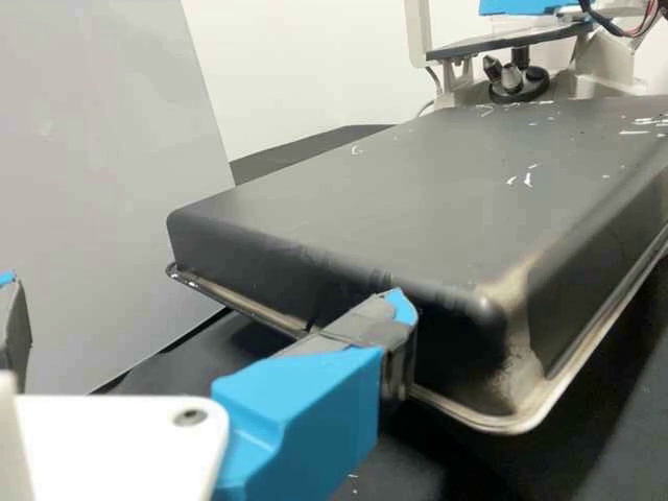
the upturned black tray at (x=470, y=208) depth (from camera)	238 millimeters
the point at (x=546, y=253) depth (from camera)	184 millimeters
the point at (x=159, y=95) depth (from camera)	364 millimeters
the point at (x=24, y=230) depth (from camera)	313 millimeters
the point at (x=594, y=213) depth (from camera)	211 millimeters
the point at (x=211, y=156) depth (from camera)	404 millimeters
